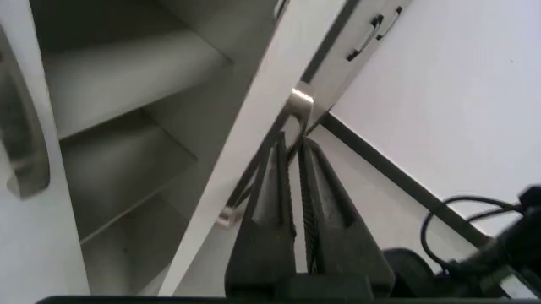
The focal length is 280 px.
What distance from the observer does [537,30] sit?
712 mm
